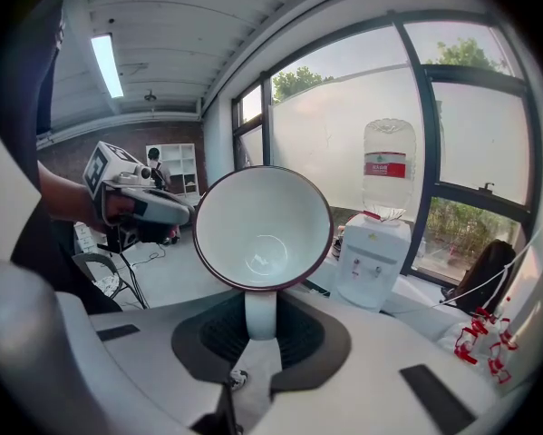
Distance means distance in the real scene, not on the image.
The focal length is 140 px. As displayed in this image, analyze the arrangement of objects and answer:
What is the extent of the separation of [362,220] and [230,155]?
8.274ft

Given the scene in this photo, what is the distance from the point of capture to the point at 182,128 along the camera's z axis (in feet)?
8.18

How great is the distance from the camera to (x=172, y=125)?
2.32 m

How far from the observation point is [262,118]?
166.1 centimetres

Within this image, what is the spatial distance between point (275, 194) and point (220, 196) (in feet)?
0.13

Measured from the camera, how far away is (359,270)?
0.62 m

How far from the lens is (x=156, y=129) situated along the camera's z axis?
210.1 cm

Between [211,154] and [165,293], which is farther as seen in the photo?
[211,154]

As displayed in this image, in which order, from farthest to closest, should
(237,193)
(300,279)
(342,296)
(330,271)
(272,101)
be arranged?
(272,101) > (330,271) > (342,296) > (237,193) > (300,279)

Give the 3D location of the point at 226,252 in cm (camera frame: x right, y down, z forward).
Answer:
(-3.2, 2.5, 9.3)

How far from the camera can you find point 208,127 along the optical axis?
8.560ft

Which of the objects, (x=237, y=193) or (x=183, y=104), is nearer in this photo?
(x=237, y=193)

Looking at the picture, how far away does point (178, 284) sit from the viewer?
126.1 centimetres

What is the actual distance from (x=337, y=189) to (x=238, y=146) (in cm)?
203.4

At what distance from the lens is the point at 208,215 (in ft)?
0.30

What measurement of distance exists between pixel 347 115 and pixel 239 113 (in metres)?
2.12

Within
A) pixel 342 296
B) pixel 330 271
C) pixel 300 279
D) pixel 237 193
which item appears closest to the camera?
pixel 300 279

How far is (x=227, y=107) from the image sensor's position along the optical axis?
215.7 centimetres

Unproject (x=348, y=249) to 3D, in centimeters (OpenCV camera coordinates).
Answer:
(39.2, 16.0, 63.4)

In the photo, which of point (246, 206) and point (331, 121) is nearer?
point (246, 206)

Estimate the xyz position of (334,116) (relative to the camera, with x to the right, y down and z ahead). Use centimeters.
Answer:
(61.0, -96.4, 107.5)

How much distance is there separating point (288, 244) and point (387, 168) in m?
0.63

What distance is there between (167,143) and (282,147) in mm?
2608
